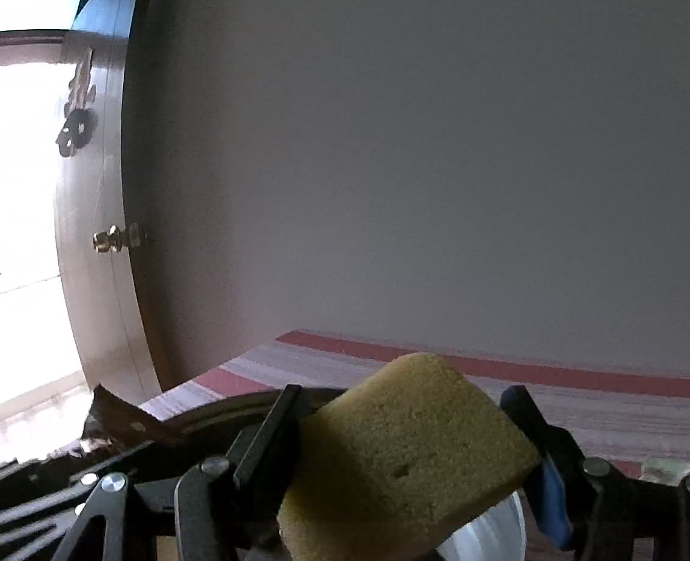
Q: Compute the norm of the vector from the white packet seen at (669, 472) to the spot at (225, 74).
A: 856mm
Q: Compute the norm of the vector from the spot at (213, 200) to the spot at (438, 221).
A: 464mm
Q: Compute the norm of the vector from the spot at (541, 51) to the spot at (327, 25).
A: 321mm
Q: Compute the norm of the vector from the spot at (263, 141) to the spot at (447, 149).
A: 325mm
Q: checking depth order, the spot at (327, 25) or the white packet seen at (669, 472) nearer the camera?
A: the white packet seen at (669, 472)
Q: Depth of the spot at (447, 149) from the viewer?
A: 421mm
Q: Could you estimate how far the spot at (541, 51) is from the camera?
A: 322mm
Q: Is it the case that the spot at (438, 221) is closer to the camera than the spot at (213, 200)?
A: yes
